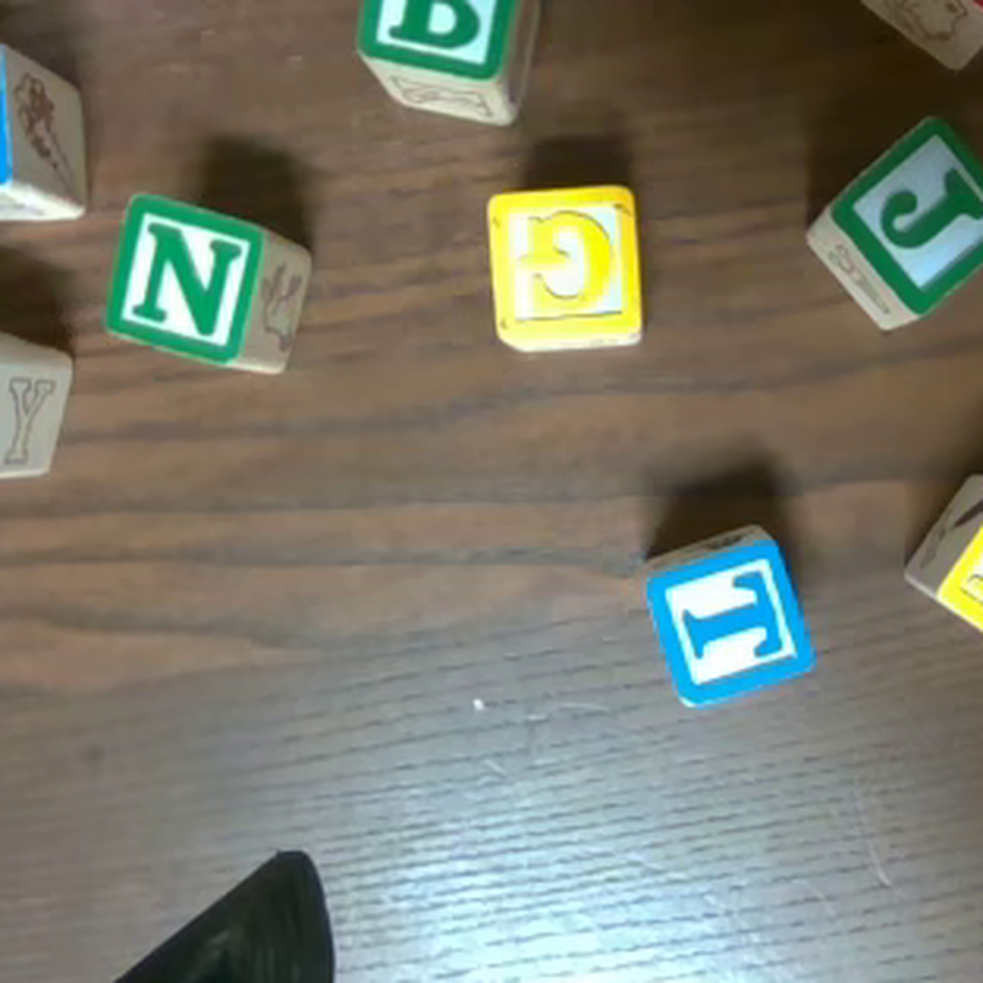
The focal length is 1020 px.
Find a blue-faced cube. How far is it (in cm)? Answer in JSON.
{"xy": [720, 585], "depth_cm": 21.7}
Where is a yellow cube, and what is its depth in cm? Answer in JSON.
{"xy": [566, 230], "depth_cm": 20.9}
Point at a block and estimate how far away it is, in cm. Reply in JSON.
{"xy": [921, 218], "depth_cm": 20.8}
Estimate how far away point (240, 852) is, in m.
0.257
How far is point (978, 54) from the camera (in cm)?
23.3
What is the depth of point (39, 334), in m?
0.242
